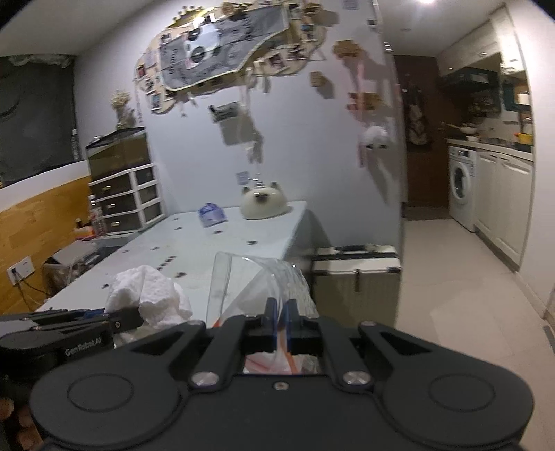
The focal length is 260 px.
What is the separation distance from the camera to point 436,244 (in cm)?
206.7

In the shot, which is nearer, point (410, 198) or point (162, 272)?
point (162, 272)

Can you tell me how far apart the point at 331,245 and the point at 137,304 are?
3.265 ft

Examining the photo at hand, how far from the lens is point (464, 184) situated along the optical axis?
209.0 centimetres

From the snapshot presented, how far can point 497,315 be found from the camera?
1096mm

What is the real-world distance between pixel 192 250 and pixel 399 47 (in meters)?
2.913

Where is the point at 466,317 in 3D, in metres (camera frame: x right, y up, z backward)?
(1.069, -0.443, -1.182)

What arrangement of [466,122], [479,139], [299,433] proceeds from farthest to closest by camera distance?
1. [466,122]
2. [479,139]
3. [299,433]

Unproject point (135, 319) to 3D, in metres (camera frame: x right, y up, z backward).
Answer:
(-0.120, -0.063, -0.178)

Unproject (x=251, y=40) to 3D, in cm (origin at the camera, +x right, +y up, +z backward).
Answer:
(-13.1, 82.7, -82.1)

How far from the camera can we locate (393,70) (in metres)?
0.794

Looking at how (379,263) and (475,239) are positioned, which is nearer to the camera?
(379,263)

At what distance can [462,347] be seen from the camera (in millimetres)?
1007

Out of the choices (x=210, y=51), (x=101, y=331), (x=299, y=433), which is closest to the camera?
(x=299, y=433)

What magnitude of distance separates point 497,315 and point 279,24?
188.6 cm

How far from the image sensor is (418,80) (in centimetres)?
230.0

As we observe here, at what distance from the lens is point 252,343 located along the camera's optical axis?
90 mm

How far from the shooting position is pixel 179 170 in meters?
1.147

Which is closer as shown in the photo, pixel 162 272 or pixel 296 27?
pixel 162 272

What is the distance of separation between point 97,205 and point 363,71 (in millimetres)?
1342

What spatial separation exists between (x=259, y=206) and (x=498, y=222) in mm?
1962

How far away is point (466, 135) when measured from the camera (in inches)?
79.26

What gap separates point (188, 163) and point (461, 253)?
7.019 feet
